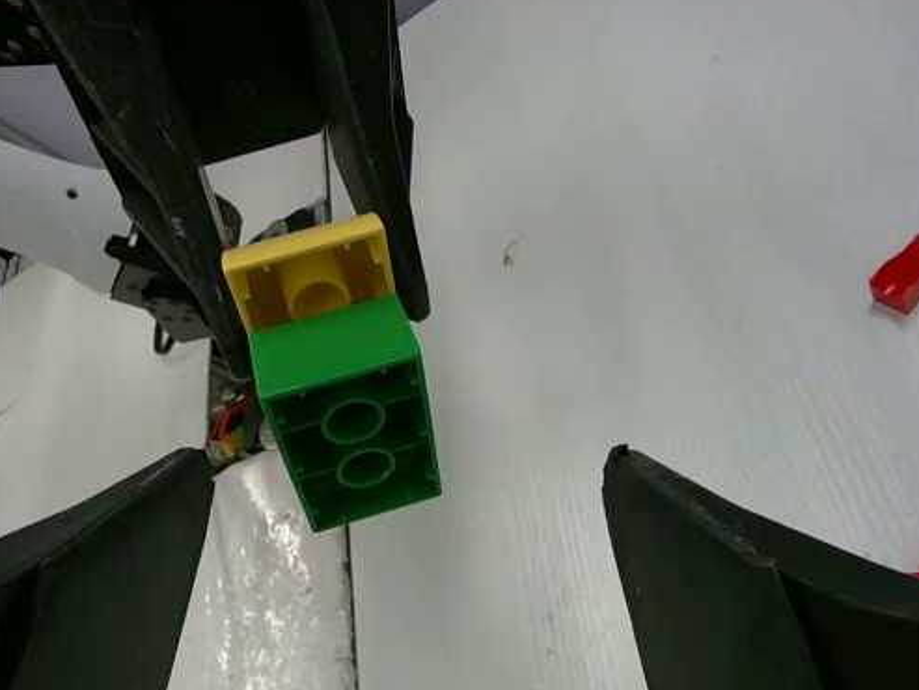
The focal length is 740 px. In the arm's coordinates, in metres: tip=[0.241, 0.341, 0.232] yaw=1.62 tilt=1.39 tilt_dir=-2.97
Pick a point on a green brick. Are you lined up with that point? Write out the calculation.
Green brick: at (351, 422)
Spot straight below the gripper: (706, 616)
Error right in the picture ≈ -0.009 m
Error up in the picture ≈ 0.008 m
Picture right, in the arm's axes = (cos(yaw), sin(yaw)) = (cos(1.62), sin(1.62)) = (-0.049, 0.999)
Picture up, in the arm's axes = (-sin(yaw), cos(yaw)) = (-0.999, -0.049)
Move = error right × picture right + error up × picture up = -0.009 × (-0.049, 0.999) + 0.008 × (-0.999, -0.049) = (-0.008, -0.009) m
Goal = tip + move = (0.241, 0.341) + (-0.008, -0.009) = (0.233, 0.332) m
Distance to move = √((-0.008)² + (-0.009)²) = 0.012 m
Lined up (within 0.02 m)? 0.012 < 0.02, so yes
